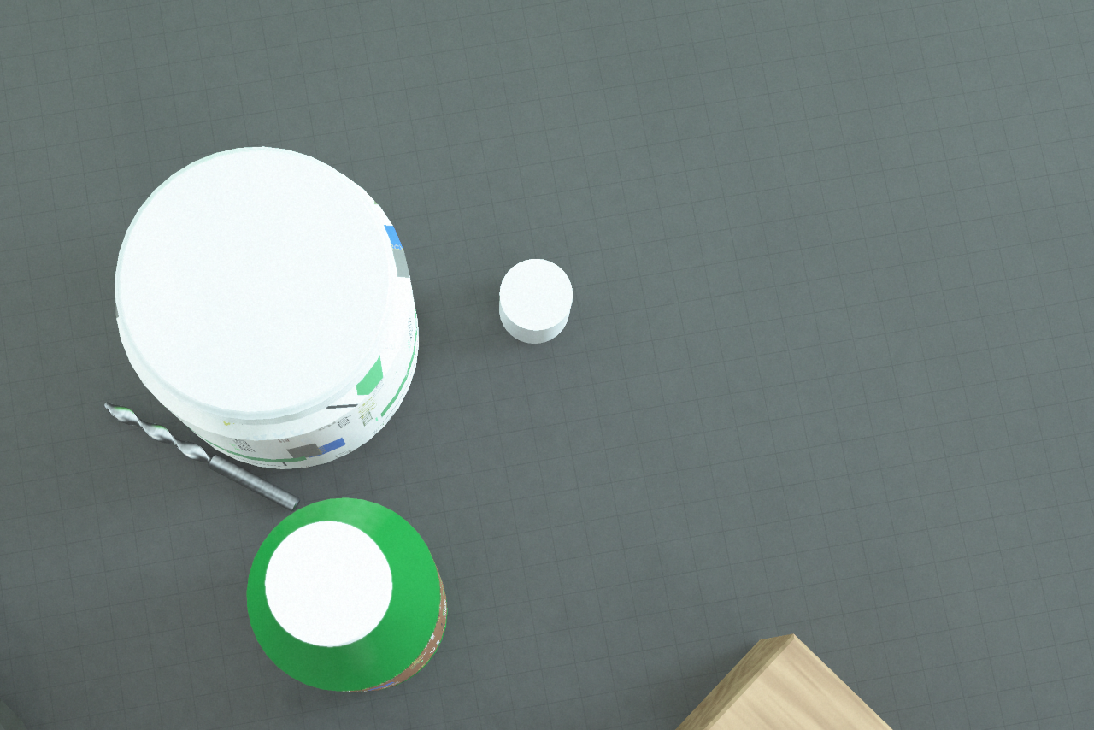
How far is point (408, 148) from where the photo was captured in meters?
0.63

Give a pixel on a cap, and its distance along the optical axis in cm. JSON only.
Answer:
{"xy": [535, 301], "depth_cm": 59.9}

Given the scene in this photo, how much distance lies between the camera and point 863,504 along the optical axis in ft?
2.02

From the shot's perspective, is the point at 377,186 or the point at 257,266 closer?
the point at 257,266

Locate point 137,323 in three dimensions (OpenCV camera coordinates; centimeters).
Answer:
(-11.7, -1.2, 51.9)

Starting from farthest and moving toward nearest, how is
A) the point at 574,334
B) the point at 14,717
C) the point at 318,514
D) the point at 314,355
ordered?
the point at 574,334, the point at 14,717, the point at 314,355, the point at 318,514

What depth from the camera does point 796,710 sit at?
53.4 centimetres

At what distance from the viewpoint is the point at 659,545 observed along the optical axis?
610mm

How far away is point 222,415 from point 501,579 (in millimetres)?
131

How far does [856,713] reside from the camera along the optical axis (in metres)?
0.53

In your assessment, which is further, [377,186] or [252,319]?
[377,186]

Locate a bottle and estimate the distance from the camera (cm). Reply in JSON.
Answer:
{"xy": [346, 597], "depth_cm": 44.1}

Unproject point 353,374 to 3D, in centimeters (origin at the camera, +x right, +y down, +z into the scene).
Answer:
(-5.5, 0.3, 52.0)

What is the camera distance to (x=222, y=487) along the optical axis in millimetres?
608

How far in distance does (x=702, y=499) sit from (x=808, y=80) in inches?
6.04

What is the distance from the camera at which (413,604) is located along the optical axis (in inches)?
18.71

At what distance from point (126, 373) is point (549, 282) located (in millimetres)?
147

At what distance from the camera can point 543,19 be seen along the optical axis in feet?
2.10

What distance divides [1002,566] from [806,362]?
0.313ft
